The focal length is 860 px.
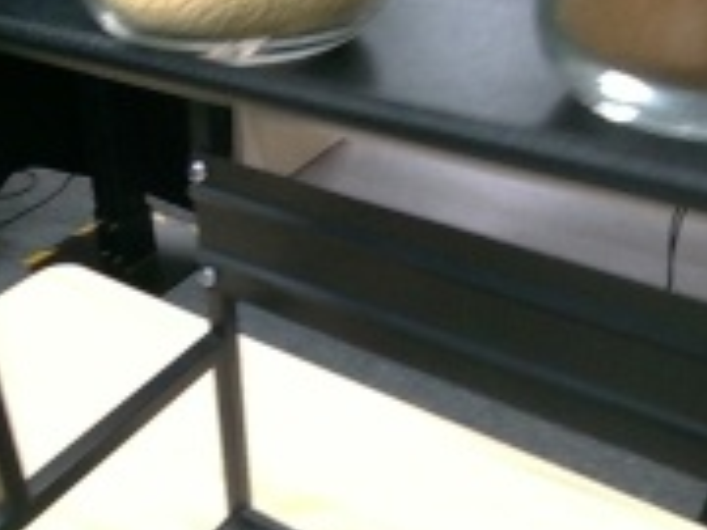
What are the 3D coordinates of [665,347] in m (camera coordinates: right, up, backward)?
(0.085, -0.023, -0.241)

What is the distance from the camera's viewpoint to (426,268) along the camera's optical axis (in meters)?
0.272

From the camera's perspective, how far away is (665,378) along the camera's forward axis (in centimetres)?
24.5

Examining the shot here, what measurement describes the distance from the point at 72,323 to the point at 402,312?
13.76 inches

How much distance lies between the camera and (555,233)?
1.892 m

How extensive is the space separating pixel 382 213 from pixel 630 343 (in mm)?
83

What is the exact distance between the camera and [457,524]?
1.413 ft

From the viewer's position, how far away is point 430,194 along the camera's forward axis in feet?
6.583

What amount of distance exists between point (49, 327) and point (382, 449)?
0.246 meters

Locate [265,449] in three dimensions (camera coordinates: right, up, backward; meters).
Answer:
(-0.050, -0.102, -0.470)

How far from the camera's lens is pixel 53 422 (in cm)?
48.3

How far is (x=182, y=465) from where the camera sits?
18.13 inches

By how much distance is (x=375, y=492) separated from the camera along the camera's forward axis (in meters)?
0.447

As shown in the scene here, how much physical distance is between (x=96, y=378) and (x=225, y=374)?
0.655 feet

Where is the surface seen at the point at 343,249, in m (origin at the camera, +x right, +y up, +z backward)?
(-0.004, 0.005, -0.287)

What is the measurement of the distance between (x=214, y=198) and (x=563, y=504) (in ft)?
0.836

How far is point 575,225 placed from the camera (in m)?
1.921

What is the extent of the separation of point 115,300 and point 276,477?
0.210 metres
